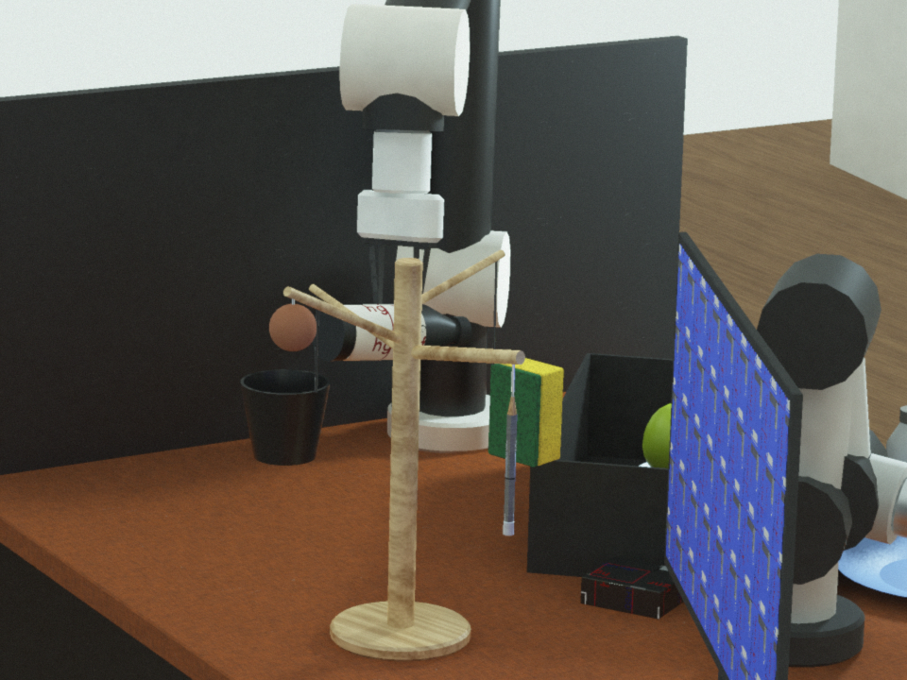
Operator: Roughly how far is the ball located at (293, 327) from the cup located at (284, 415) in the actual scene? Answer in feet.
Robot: Approximately 0.8 ft
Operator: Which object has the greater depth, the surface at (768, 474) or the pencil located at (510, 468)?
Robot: The pencil located at (510, 468)
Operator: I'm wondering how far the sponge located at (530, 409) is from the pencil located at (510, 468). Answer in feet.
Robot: Approximately 0.5 ft
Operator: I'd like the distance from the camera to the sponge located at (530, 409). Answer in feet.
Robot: Approximately 11.3 ft
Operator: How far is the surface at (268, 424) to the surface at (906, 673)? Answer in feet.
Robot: Approximately 2.1 ft
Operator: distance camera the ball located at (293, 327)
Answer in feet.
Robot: Approximately 10.6 ft
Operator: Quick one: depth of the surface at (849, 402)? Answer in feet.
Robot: Approximately 11.1 ft
